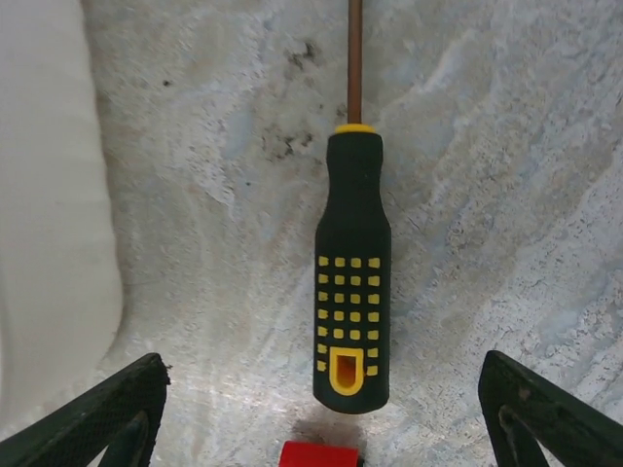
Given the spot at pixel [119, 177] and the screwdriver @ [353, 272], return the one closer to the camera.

It looks like the screwdriver @ [353, 272] is nearer.

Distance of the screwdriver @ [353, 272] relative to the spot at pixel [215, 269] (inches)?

They're about 2.5 in apart.

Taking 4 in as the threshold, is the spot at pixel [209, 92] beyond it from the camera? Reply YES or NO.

YES

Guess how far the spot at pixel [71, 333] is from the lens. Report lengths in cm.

12.9 cm, roughly.

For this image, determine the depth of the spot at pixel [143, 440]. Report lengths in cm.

That's 8.3 cm.

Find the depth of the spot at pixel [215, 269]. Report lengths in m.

0.154 m or so.

